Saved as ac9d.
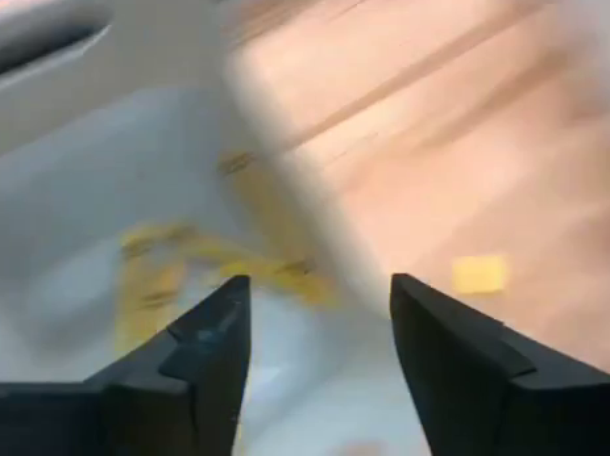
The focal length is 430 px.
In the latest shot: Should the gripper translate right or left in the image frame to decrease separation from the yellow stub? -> right
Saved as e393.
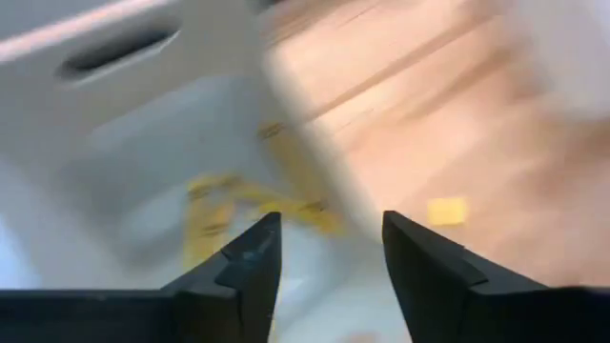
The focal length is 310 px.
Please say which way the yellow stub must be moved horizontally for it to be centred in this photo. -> left
